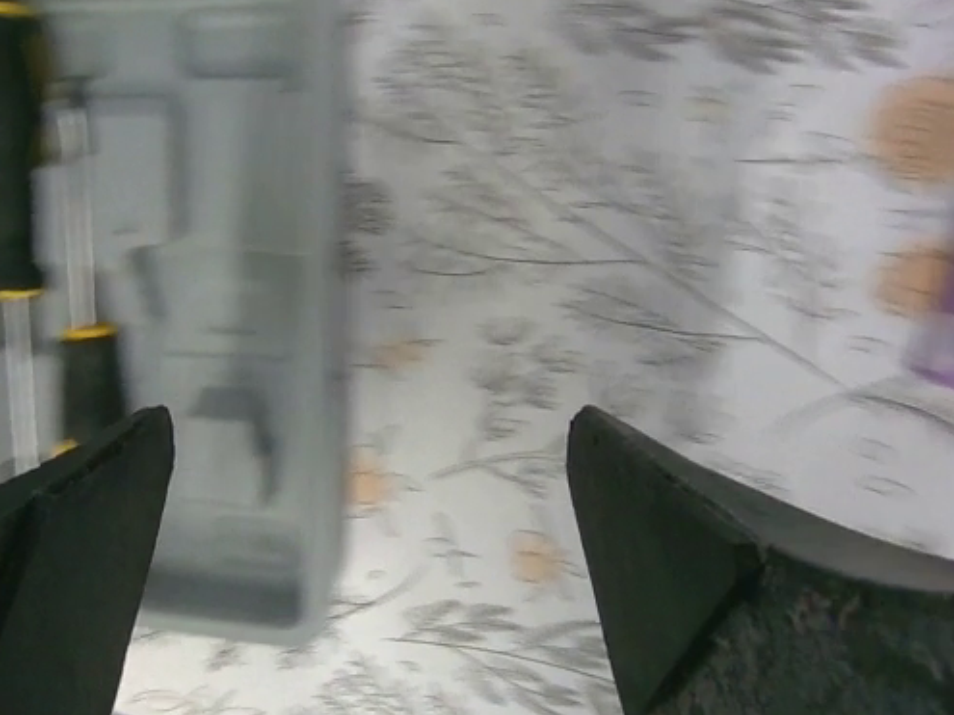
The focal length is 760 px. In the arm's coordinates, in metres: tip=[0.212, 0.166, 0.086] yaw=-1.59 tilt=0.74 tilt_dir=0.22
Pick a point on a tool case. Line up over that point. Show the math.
Tool case: pixel (207, 47)
Spot straight below the gripper: (430, 349)
Gap right in the picture ≈ -0.067 m
Gap up in the picture ≈ 0.091 m
Picture right, in the arm's axes = (cos(yaw), sin(yaw)) = (cos(-1.59), sin(-1.59)) = (-0.019, -1.000)
Picture up, in the arm's axes = (-sin(yaw), cos(yaw)) = (1.000, -0.019)
Move = gap right * picture right + gap up * picture up = -0.067 * (-0.019, -1.000) + 0.091 * (1.000, -0.019) = (0.092, 0.065) m
Goal = tip + move = (0.212, 0.166) + (0.092, 0.065) = (0.304, 0.231) m
Distance to move = sqrt(0.092^2 + 0.065^2) = 0.113 m
Lined up to begin with (within 0.02 m)? 0.113 >= 0.02, so no
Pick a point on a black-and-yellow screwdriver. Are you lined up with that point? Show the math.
Black-and-yellow screwdriver: pixel (2, 33)
Spot straight below the gripper: (430, 349)
Gap right in the picture ≈ -0.121 m
Gap up in the picture ≈ 0.094 m
Picture right, in the arm's axes = (cos(yaw), sin(yaw)) = (cos(-1.59), sin(-1.59)) = (-0.019, -1.000)
Picture up, in the arm's axes = (-sin(yaw), cos(yaw)) = (1.000, -0.019)
Move = gap right * picture right + gap up * picture up = -0.121 * (-0.019, -1.000) + 0.094 * (1.000, -0.019) = (0.096, 0.119) m
Goal = tip + move = (0.212, 0.166) + (0.096, 0.119) = (0.308, 0.285) m
Distance to move = sqrt(0.096^2 + 0.119^2) = 0.153 m
Lined up (within 0.02 m)? 0.153 >= 0.02, so no
